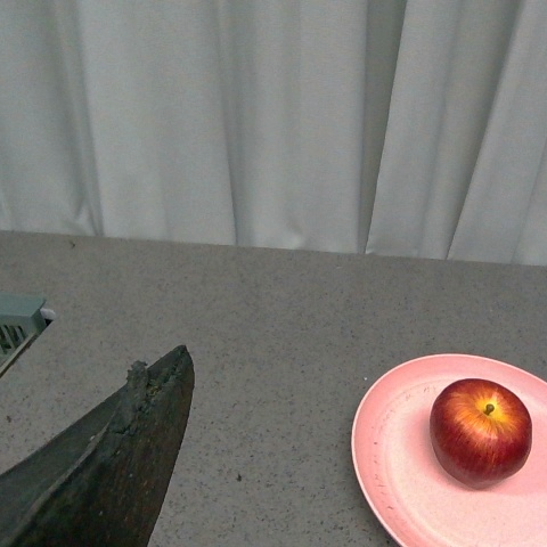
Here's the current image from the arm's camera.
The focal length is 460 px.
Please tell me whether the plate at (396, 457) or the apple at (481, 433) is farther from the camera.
The plate.
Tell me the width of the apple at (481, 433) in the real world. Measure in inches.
3.0 in.
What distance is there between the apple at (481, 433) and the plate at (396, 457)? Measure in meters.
0.086 m.
